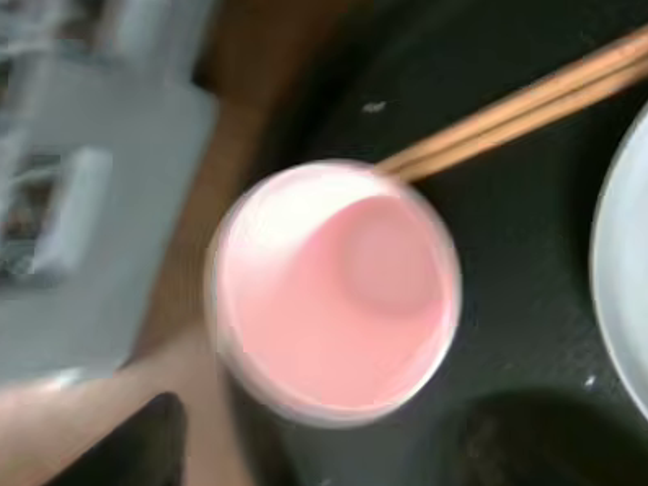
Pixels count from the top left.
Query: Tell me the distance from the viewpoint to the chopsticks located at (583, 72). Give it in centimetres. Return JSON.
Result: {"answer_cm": 20.6}
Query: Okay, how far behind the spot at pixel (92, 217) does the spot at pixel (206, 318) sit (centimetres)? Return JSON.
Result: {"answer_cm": 5.1}
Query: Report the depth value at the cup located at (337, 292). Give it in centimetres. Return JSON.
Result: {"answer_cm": 20.7}
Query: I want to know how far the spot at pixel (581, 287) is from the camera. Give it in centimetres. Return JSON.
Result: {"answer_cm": 21.5}
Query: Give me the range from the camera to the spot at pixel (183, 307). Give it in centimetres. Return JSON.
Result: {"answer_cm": 28.4}
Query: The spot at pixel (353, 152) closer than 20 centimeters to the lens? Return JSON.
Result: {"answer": false}
